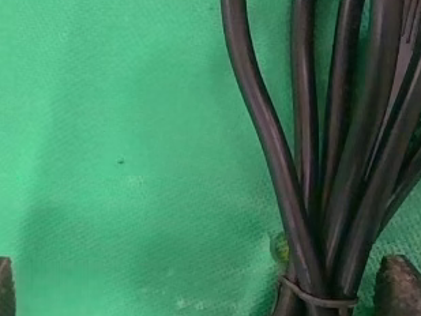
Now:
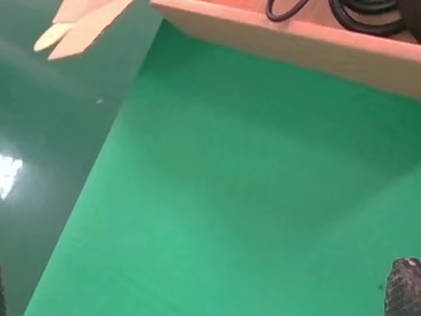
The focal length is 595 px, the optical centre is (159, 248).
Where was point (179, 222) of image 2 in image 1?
out of view
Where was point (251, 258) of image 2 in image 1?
out of view
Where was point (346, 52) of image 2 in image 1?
out of view
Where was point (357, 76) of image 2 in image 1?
out of view
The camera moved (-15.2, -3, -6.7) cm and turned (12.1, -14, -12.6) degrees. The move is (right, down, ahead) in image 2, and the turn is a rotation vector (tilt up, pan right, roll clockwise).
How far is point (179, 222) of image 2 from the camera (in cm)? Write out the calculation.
Same point in image 1: out of view, so can't triangulate
Depth ≈ 36.2 cm
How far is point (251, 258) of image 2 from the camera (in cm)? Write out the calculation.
Same point in image 1: out of view, so can't triangulate
Depth ≈ 33.3 cm
